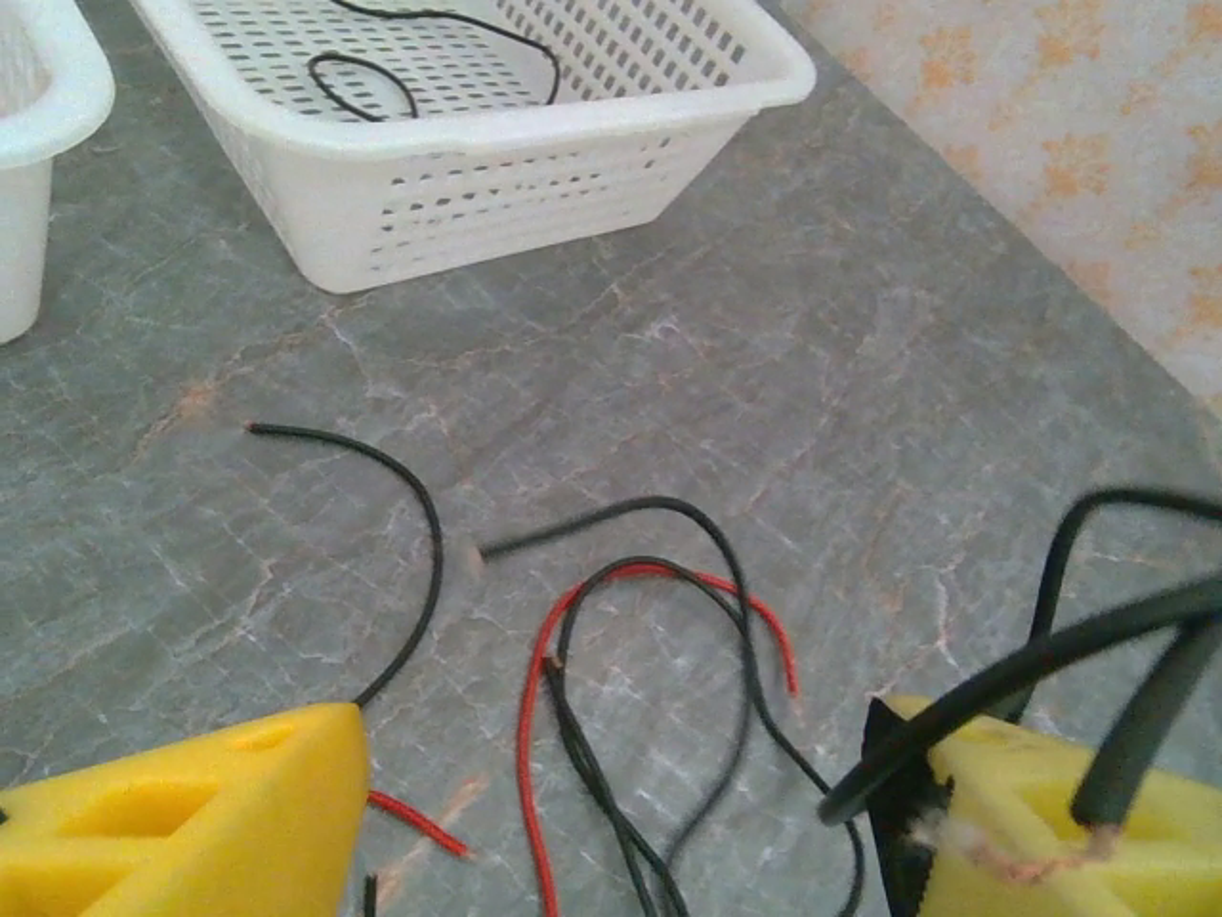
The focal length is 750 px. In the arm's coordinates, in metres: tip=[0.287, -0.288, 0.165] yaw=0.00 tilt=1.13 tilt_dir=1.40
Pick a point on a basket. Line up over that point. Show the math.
Basket: pixel (499, 172)
Where the gripper would land: (431, 896)
Error right in the picture: about -0.018 m, after correcting for the viewing angle (in raw pixels, the point is right of the landing spot)
Error up in the picture: about 0.224 m
Picture right, in the arm's axes = (cos(yaw), sin(yaw)) = (cos(0.00), sin(0.00)) = (1.000, 0.000)
Picture up, in the arm's axes = (-sin(yaw), cos(yaw)) = (0.000, 1.000)
Move = error right * picture right + error up * picture up = -0.018 * (1.000, 0.000) + 0.224 * (0.000, 1.000) = (-0.018, 0.224) m
New position = tip + move = (0.287, -0.288) + (-0.018, 0.224) = (0.269, -0.064) m
Distance to move = sqrt((-0.018)^2 + 0.224^2) = 0.225 m
Lined up to begin with (within 0.02 m)? 0.225 >= 0.02, so no
